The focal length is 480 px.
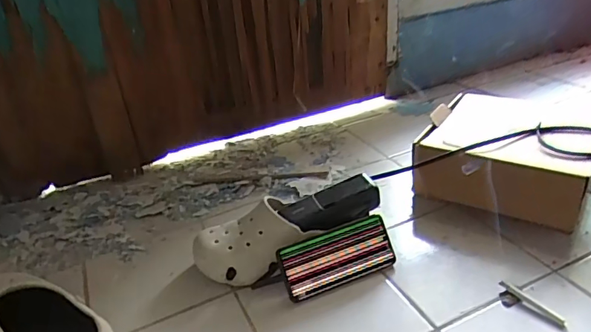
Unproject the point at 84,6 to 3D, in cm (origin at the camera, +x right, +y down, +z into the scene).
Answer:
(-37.3, -28.1, 84.8)

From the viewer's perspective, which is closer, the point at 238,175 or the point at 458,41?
the point at 238,175

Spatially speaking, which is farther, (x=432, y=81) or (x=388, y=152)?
(x=432, y=81)

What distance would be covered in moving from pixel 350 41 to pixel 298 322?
719 mm

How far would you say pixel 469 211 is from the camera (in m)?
0.769

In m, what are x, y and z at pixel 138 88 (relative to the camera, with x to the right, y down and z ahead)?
(-0.349, -0.173, 1.066)

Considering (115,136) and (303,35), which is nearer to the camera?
(303,35)

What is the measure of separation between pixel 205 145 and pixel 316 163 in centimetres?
26.9

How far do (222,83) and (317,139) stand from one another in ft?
0.837

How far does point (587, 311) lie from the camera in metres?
0.589

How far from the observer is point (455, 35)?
132.3 centimetres

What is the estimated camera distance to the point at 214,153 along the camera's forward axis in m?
1.108

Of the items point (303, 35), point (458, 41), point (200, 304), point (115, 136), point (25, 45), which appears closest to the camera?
point (200, 304)

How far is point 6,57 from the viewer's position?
88.6cm

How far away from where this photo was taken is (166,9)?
85.9 cm

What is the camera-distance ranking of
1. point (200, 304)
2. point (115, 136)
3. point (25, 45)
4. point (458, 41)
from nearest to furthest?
1. point (200, 304)
2. point (25, 45)
3. point (115, 136)
4. point (458, 41)

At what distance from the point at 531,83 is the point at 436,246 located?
751 mm

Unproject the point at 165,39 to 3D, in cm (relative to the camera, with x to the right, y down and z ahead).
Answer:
(-25.7, -25.1, 94.9)

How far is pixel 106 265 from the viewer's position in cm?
78.0

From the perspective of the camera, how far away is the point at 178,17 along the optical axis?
2.903ft

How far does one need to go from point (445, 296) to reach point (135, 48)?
729 millimetres

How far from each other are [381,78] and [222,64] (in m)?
0.429

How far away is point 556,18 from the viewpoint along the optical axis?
145.0 cm
